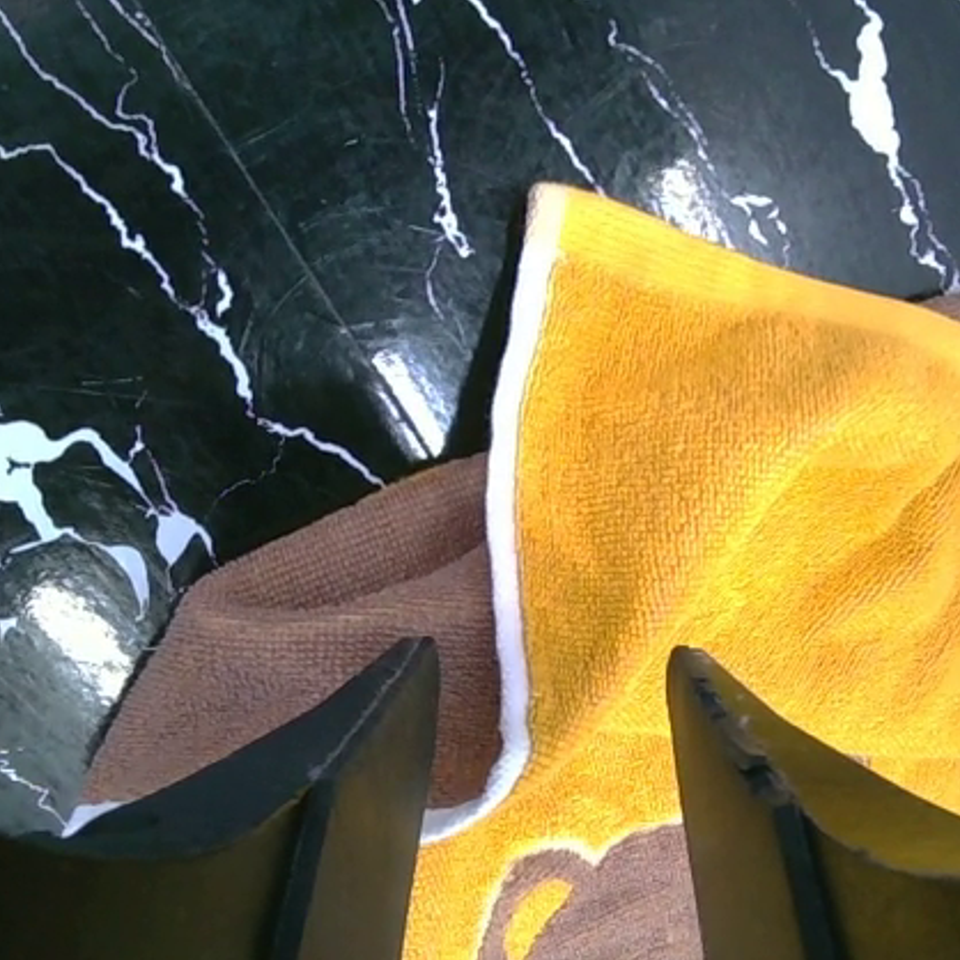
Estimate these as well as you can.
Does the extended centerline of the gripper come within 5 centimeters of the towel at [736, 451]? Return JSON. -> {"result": true}
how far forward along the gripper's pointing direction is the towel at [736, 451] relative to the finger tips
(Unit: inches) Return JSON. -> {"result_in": 1.6}
